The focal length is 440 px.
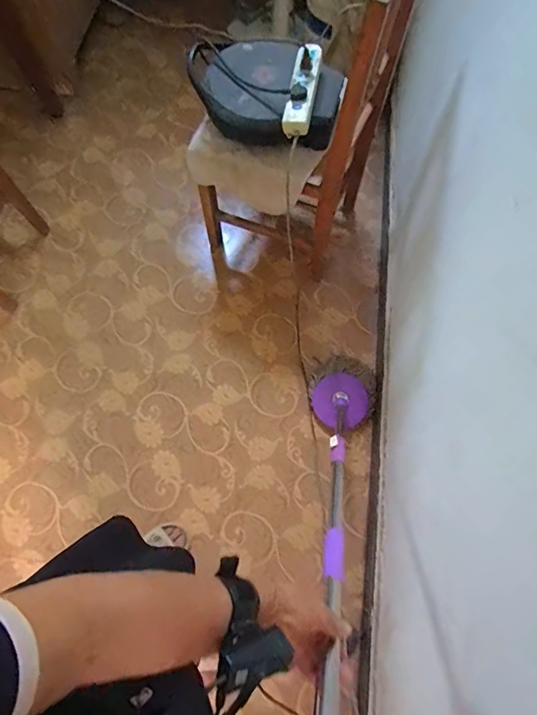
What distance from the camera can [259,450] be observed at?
1.220 meters

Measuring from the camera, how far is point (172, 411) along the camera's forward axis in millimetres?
1256

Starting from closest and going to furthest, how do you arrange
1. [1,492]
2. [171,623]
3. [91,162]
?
[171,623]
[1,492]
[91,162]

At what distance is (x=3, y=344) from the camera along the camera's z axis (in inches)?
51.49

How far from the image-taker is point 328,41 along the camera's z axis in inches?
56.58

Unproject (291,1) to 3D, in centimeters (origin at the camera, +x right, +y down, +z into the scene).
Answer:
(8.1, -127.2, 156.1)

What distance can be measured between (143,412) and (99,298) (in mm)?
401

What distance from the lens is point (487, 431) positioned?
2.403ft

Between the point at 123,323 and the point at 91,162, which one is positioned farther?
the point at 91,162

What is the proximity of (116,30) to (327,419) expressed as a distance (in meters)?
1.506

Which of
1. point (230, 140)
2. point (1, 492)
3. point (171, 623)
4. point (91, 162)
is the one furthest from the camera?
point (91, 162)

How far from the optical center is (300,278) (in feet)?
4.572

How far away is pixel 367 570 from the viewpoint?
108.8 centimetres

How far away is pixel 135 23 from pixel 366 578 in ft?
6.140

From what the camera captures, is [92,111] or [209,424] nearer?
[209,424]

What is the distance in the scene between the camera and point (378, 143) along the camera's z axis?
147.7 centimetres

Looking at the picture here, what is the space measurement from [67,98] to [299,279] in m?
1.004

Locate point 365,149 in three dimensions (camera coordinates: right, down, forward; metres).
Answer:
(0.277, -0.595, 1.249)

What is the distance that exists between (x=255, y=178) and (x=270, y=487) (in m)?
0.789

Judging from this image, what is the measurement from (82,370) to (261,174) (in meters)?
0.758

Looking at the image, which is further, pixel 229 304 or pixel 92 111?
pixel 92 111

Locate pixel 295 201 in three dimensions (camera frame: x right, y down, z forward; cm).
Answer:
(6.6, -38.3, 107.0)

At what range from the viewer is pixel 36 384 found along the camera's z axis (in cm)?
126.8
